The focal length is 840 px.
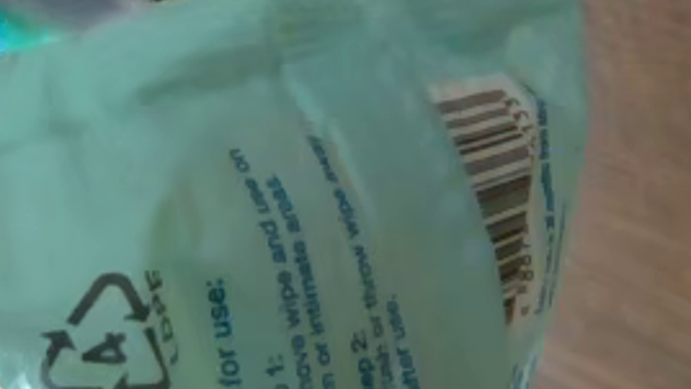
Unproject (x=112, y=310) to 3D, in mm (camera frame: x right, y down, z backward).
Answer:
(-18, 9, -64)

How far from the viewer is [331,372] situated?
0.068 metres

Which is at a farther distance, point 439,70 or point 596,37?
point 596,37

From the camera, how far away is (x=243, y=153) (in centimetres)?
6.9

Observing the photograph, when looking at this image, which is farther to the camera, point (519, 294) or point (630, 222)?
point (630, 222)

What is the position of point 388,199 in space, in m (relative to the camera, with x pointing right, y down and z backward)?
(0.004, 0.000, -0.072)

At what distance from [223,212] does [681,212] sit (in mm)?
88

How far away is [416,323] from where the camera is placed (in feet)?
0.232

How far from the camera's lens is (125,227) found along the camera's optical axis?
66mm

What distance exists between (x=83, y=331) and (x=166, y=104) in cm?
2.0

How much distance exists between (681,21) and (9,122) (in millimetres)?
89

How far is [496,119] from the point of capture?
0.265 ft

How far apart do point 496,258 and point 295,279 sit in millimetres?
20

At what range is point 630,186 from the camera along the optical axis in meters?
0.133

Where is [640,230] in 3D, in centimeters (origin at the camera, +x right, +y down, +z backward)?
(4.9, 0.6, -13.6)

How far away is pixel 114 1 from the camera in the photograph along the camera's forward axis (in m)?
0.183

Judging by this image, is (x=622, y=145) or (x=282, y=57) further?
(x=622, y=145)

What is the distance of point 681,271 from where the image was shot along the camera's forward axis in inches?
5.32

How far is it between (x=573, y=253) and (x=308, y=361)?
9.2 centimetres

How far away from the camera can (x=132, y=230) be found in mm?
66

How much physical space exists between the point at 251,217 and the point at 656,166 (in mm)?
83
